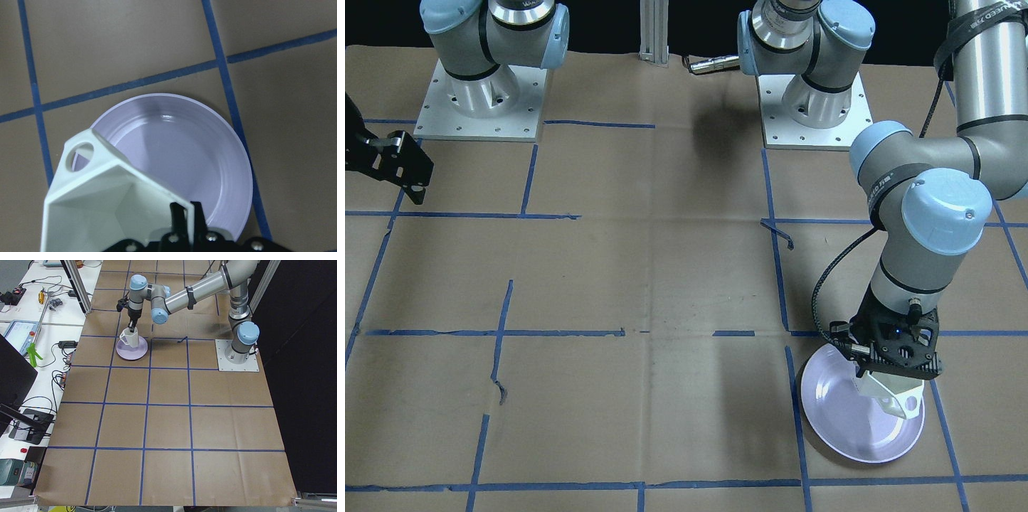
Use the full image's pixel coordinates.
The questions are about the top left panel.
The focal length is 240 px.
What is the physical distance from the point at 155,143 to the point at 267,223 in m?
0.155

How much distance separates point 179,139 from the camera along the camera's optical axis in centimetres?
28.4

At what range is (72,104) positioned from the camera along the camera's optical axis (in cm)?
30.9

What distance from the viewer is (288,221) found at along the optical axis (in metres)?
0.270

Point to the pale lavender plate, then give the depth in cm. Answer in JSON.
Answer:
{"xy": [239, 168], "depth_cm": 26.5}

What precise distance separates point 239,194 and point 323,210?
95 millimetres

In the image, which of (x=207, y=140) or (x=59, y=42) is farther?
(x=59, y=42)

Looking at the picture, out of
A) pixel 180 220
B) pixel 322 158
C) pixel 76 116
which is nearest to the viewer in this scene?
pixel 180 220

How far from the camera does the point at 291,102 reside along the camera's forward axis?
0.277 metres

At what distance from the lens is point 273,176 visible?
0.901 feet

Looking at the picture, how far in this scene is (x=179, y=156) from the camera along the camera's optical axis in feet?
0.932

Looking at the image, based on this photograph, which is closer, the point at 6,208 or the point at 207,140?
the point at 207,140

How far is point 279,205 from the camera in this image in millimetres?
272

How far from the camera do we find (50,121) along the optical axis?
311 millimetres

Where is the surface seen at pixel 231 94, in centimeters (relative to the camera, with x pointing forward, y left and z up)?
(28.5, -7.2, 3.8)

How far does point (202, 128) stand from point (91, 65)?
0.161 meters

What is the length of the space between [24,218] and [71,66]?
20.4cm

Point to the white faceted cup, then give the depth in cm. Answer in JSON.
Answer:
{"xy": [100, 210], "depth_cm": 17.4}

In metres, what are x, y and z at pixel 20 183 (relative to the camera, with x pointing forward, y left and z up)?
(0.312, 0.191, -0.073)
